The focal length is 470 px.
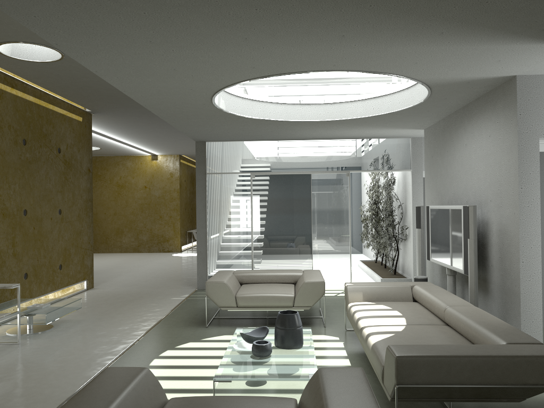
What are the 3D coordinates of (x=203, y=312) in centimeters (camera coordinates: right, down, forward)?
(-97, 154, 671)

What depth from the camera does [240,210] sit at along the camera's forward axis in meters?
8.57

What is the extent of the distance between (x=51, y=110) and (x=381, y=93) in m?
5.08

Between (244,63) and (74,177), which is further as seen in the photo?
(74,177)

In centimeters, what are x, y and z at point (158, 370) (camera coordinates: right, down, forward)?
(-104, 152, 432)

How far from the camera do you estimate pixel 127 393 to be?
2342 millimetres

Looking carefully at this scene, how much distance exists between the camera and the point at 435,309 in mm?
4433

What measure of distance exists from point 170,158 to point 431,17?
1354cm

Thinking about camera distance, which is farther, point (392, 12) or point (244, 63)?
point (244, 63)

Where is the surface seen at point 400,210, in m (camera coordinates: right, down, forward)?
(2.55, 0.12, 9.33)

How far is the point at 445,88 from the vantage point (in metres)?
4.97

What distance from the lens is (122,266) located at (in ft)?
40.1

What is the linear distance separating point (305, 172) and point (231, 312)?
9.81 ft

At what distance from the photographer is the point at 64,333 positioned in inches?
222

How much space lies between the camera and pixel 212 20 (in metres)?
3.08

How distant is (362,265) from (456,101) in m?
5.84

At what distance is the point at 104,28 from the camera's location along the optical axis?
3.18 meters

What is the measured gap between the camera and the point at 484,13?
9.88 ft

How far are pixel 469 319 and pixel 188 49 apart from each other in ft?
9.93

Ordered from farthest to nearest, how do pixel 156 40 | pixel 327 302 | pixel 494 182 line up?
pixel 327 302 > pixel 494 182 > pixel 156 40

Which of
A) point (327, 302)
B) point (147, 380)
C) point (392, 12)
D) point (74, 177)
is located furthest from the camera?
point (74, 177)

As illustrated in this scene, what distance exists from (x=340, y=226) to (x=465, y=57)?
4839mm
